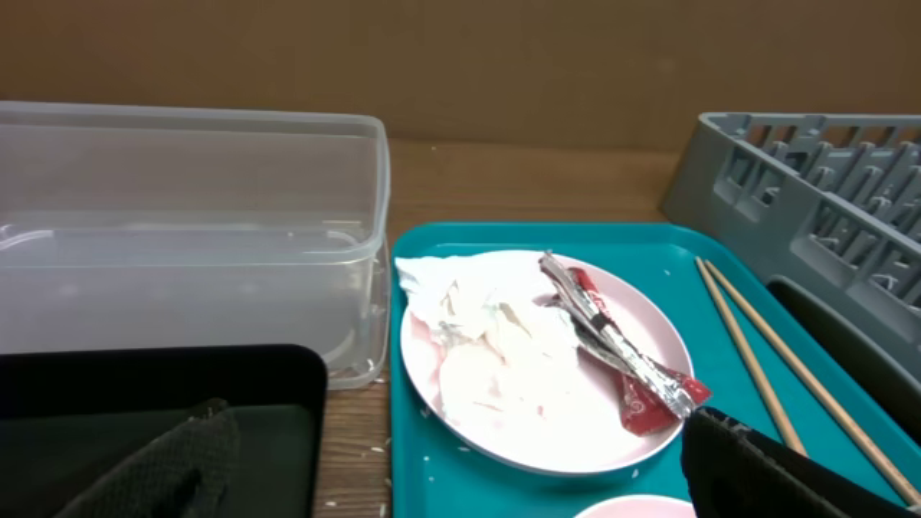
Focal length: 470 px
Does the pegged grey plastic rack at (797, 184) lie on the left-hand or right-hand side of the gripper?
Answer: For the pegged grey plastic rack at (797, 184), it's right.
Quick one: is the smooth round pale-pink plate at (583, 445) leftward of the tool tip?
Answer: no
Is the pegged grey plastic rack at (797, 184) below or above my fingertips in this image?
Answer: The pegged grey plastic rack at (797, 184) appears above the fingertips in the image.
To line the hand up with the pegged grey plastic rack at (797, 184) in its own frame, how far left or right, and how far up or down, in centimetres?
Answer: To center the pegged grey plastic rack at (797, 184) on the tool axis, the gripper moves 26.0 cm right and 3.3 cm down.
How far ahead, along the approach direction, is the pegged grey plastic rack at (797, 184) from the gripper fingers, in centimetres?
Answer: Around 27.7 cm to go.
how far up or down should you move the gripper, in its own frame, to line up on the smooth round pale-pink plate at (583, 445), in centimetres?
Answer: The gripper's vertical error to the smooth round pale-pink plate at (583, 445), expressed in its own frame, is 13.6 cm down.
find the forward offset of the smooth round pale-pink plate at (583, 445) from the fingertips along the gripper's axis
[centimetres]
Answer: 11.8 cm or so.
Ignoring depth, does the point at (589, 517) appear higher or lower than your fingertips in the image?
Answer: The point at (589, 517) is lower in the image.
